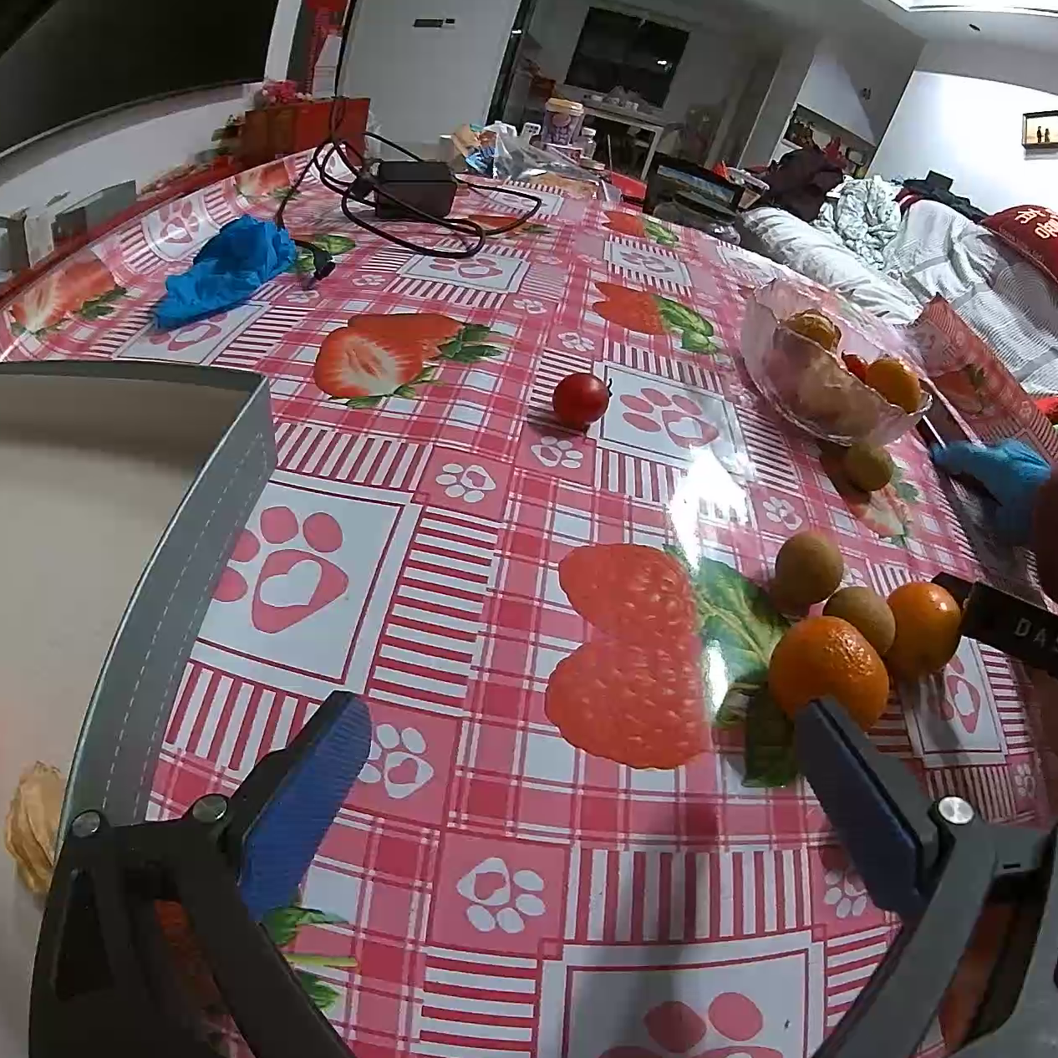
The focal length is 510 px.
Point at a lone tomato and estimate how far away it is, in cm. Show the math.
Pixel: (582, 399)
Endpoints: (557, 422), (600, 379)
Apparent size = √((600 - 557)² + (422 - 379)²) = 61 px
Actual size ≈ 2.4 cm
Depth = focal length × actual size / apparent size = 510 × 2.4 / 61 = 20.1 cm
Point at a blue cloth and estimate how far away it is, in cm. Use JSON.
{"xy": [229, 266], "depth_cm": 21.0}
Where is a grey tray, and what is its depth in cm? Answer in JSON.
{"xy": [179, 554], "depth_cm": 9.1}
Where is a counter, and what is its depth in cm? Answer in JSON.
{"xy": [513, 487], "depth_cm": 17.2}
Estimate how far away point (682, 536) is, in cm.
17.9
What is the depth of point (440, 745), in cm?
11.3
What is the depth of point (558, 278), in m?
0.302
